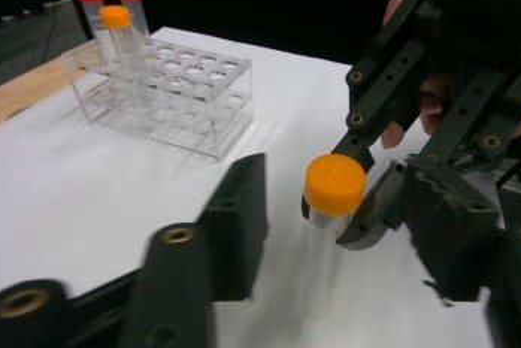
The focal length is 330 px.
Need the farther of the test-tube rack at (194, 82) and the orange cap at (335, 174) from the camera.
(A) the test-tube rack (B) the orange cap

A

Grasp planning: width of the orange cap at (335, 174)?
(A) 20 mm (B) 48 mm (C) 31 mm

A

